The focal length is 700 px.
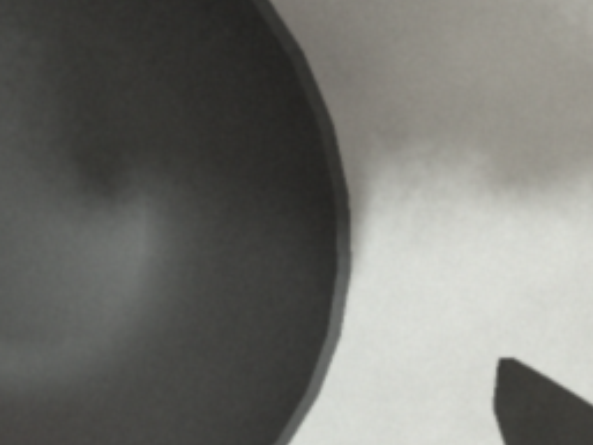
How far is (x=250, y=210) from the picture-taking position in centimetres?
17.3

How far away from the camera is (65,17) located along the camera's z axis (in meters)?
0.168

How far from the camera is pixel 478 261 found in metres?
0.190

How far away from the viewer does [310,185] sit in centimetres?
15.5

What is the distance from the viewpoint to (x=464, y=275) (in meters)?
0.191

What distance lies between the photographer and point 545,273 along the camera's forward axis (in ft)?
0.624

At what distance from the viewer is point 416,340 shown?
19.6cm
